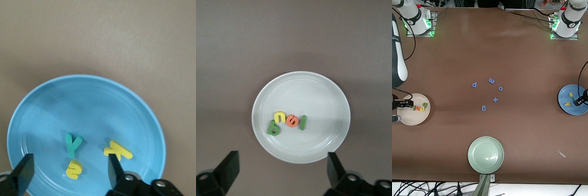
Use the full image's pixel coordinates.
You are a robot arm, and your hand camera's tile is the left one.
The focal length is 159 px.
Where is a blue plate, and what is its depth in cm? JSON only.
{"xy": [83, 106], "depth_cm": 20.5}
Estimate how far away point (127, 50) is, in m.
0.188
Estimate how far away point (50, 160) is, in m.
0.227
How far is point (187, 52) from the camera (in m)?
0.180
